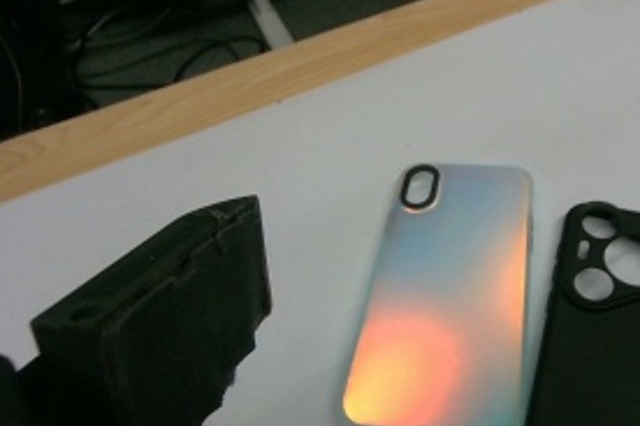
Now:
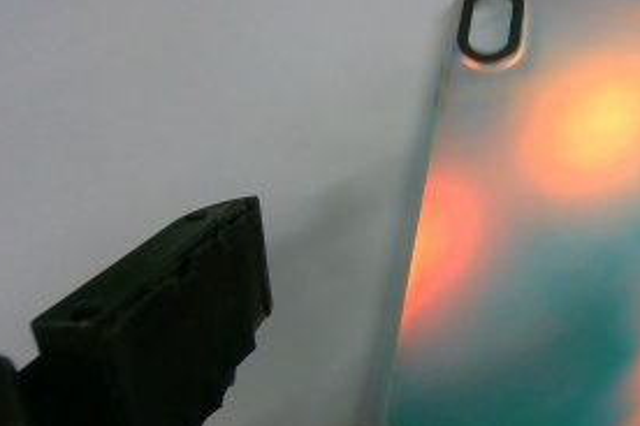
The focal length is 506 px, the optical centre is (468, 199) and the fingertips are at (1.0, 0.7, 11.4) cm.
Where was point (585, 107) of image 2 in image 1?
[471, 233]
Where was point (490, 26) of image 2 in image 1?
[419, 189]
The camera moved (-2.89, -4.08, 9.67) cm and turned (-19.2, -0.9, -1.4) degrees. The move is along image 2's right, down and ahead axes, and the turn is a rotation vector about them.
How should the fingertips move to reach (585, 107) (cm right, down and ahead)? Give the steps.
In image 1: (471, 233)
Lens distortion: small
Corrected for the turn = (471, 233) rotated by (19.2, 0.9, 1.4) degrees = (481, 60)
Shift in x = 481 - 585 = -104 px
Pixels from centre = 481 - 468 = 13 px
Depth = (focal length * move right - pixels from centre * move ahead) / shift = (506 * (-2.89) - 13 * 9.67) / (-104) = (-1462.34 - 125.71) / (-104) = -1588.05 / (-104) = 15.3 cm
Right of the camera = (x - centre x) * depth / focal length = (585 - 468) * 15.3 / 506 = 3.5 cm
Down from the camera = (y - centre y) * depth / focal length = (107 - 199) * 15.3 / 506 = -2.8 cm
From the fingertips = (right, down, depth) - fingertips = (3.5, -2.8, 15.3) - (1.0, 0.7, 11.4) = (2.5, -3.5, 3.9) cm
Between the fingers? no
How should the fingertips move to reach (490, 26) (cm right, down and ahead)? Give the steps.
In image 1: (419, 189)
Lens distortion: small
Corrected for the turn = (419, 189) rotated by (19.2, 0.9, 1.4) degrees = (427, 10)
Shift in x = 427 - 490 = -63 px
Pixels from centre = 427 - 468 = -41 px
Depth = (focal length * move right - pixels from centre * move ahead) / shift = (506 * (-2.89) - (-41) * 9.67) / (-63) = (-1462.34 - (-396.47)) / (-63) = -1065.87 / (-63) = 16.9 cm
Right of the camera = (x - centre x) * depth / focal length = (490 - 468) * 16.9 / 506 = 0.7 cm
Down from the camera = (y - centre y) * depth / focal length = (26 - 199) * 16.9 / 506 = -5.8 cm
From the fingertips = (right, down, depth) - fingertips = (0.7, -5.8, 16.9) - (1.0, 0.7, 11.4) = (-0.3, -6.5, 5.5) cm
Between the fingers? no
